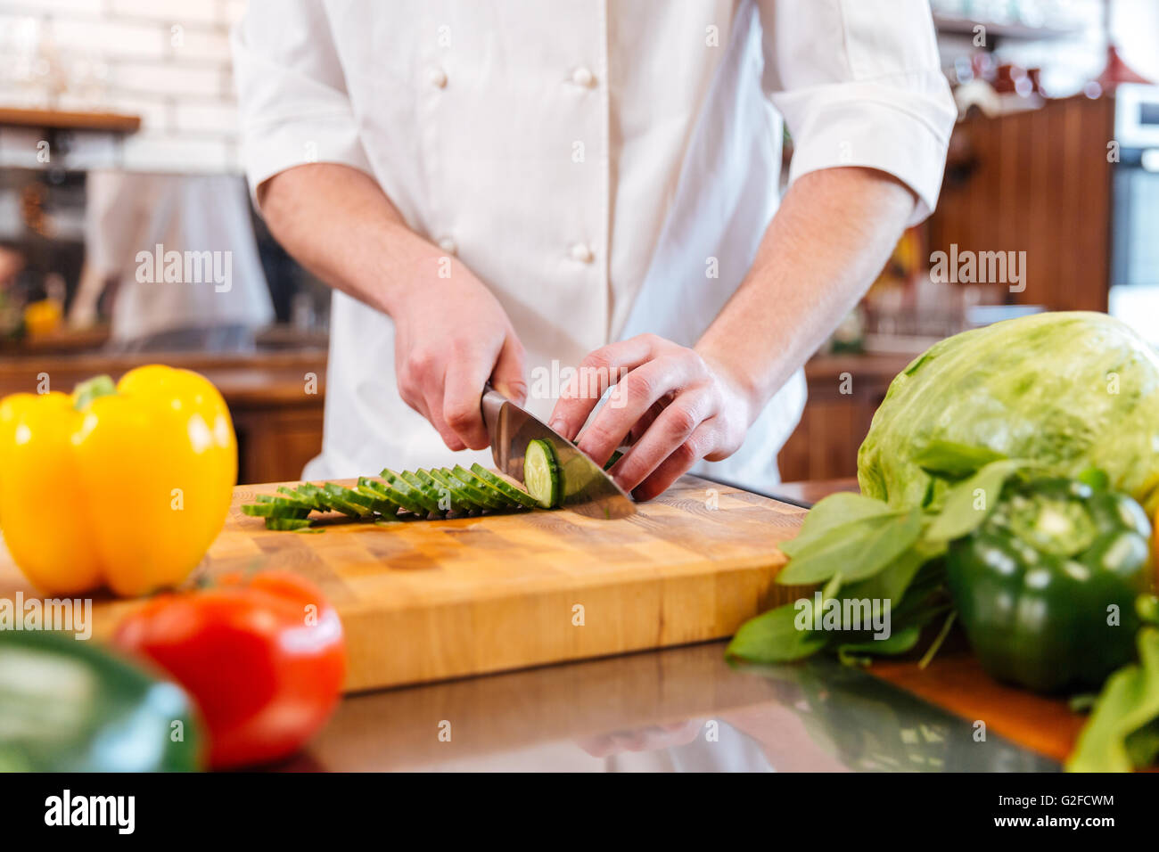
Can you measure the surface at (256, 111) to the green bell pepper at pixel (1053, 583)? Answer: 28.0 inches
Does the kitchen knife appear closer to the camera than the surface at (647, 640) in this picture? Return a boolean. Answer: false
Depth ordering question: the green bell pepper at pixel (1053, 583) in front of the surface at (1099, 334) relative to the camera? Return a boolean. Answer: true
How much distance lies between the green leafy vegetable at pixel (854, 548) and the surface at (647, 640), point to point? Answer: 4.5 inches
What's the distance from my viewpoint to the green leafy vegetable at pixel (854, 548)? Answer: 28.3 inches
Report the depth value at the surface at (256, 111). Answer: 45.3 inches
